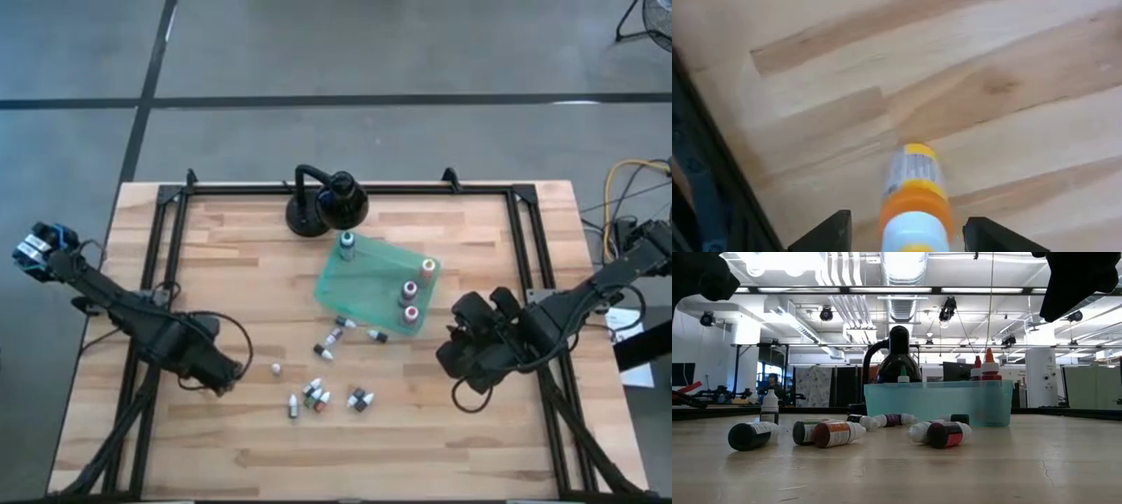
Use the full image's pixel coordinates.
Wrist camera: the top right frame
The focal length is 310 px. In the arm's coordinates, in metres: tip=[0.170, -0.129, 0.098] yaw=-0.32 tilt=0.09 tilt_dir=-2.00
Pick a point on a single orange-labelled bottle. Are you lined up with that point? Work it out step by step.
Single orange-labelled bottle: at (914, 201)
Going straight down, the gripper lands at: (908, 204)
Gap right in the picture ≈ 0.003 m
Gap up in the picture ≈ -0.001 m
Picture right, in the arm's axes = (cos(yaw), sin(yaw)) = (cos(-0.32), sin(-0.32)) = (0.949, -0.315)
Picture up, in the arm's axes = (-sin(yaw), cos(yaw)) = (0.315, 0.949)
Move = gap right × picture right + gap up × picture up = 0.003 × (0.949, -0.315) + (-0.001) × (0.315, 0.949) = (0.003, -0.002) m
Goal = tip + move = (0.170, -0.129) + (0.003, -0.002) = (0.173, -0.131) m
Distance to move = √(0.003² + (-0.002)²) = 0.004 m
Lined up (within 0.02 m)? 0.004 < 0.02, so yes
